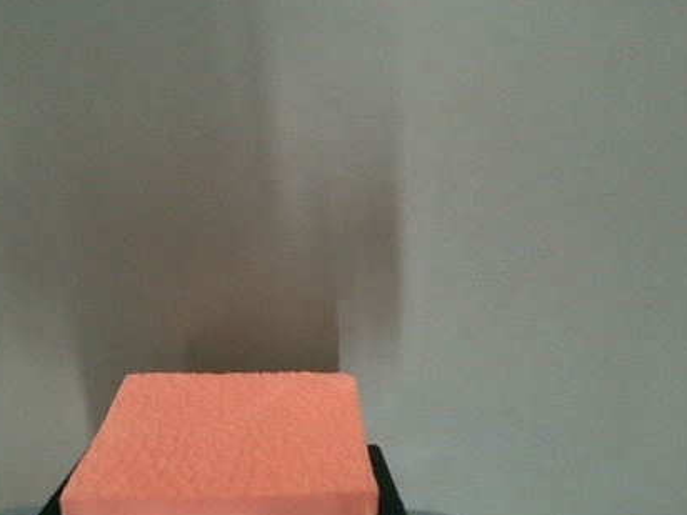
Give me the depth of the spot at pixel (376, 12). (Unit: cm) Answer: 16.9 cm.
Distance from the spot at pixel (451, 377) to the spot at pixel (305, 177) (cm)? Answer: 7.0 cm.
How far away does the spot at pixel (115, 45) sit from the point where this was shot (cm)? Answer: 16.4 cm.
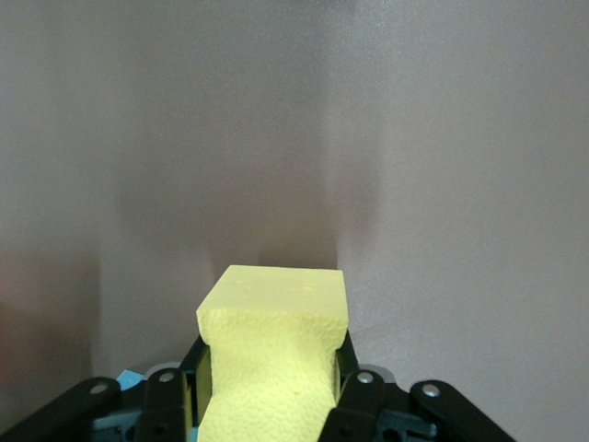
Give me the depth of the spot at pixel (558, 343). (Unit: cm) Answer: 20.3 cm.
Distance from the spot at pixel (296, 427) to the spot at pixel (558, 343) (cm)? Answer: 16.4 cm.
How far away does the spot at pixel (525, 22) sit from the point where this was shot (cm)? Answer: 17.9 cm.
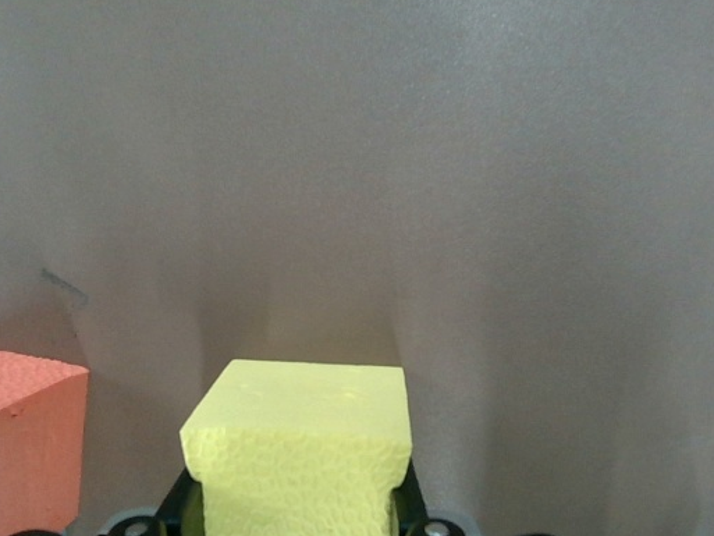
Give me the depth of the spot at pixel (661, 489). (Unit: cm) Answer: 18.9 cm.
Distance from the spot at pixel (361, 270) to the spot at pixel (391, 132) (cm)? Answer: 4.7 cm.
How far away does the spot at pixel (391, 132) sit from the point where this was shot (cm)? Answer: 18.2 cm.
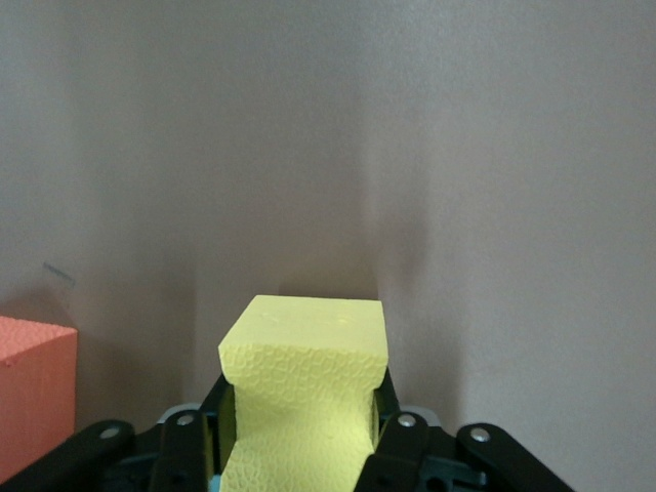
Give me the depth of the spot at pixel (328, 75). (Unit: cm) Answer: 18.7 cm.
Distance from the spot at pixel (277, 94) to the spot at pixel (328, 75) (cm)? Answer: 2.6 cm.
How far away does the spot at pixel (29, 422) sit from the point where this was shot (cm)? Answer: 18.9 cm.
